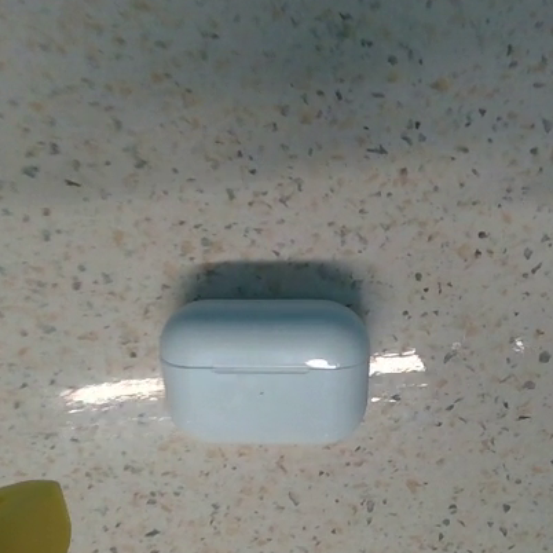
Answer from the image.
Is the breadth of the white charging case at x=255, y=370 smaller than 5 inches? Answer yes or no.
yes
